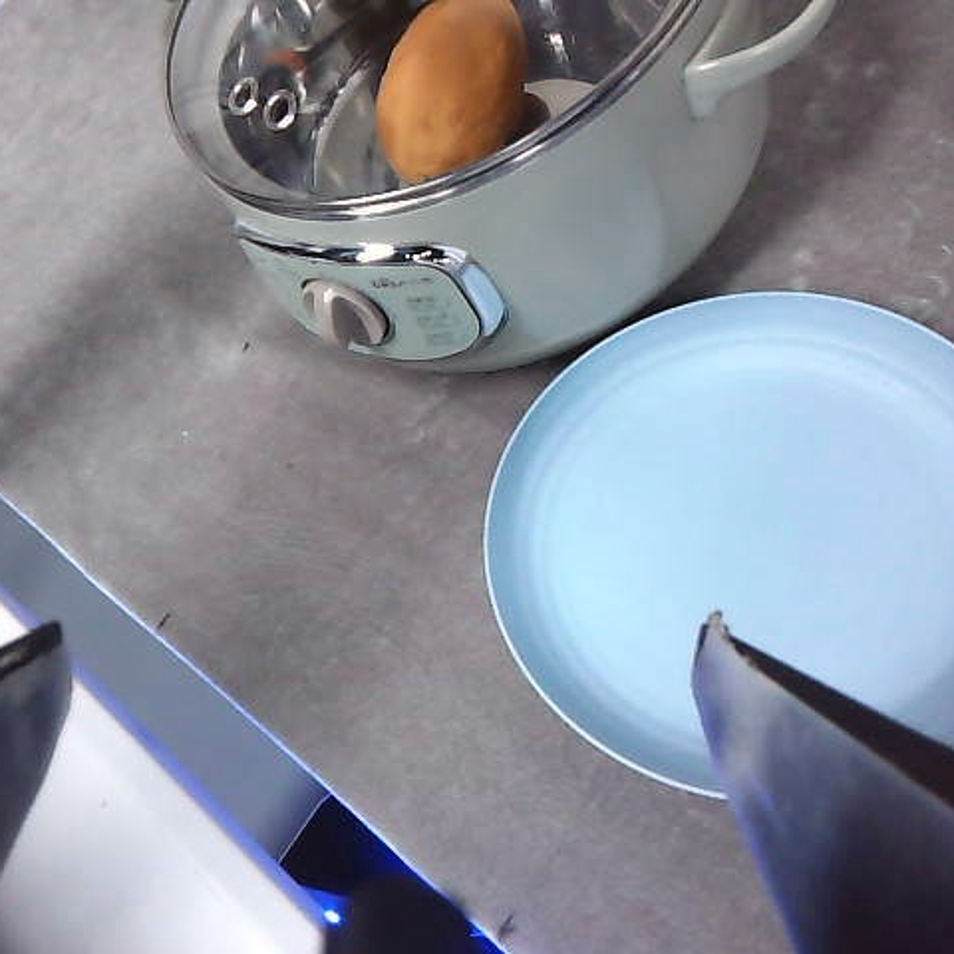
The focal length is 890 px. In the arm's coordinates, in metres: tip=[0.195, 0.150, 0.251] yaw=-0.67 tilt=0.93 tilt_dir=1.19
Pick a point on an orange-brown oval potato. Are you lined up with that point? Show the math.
Orange-brown oval potato: pixel (450, 86)
Going straight down, the gripper lands at: (612, 845)
Error right in the image ≈ -0.021 m
Error up in the image ≈ 0.289 m
Image right, in the arm's axes = (cos(yaw), sin(yaw)) = (cos(-0.67), sin(-0.67)) = (0.784, -0.621)
Image up, in the arm's axes = (-sin(yaw), cos(yaw)) = (0.621, 0.784)
Move = error right * image right + error up * image up = -0.021 * (0.784, -0.621) + 0.289 * (0.621, 0.784) = (0.163, 0.240) m
Target = tip + move = (0.195, 0.150) + (0.163, 0.240) = (0.358, 0.390) m
Length of the move = sqrt(0.163^2 + 0.240^2) = 0.290 m
Lined up (within 0.02 m)? 0.290 >= 0.02, so no
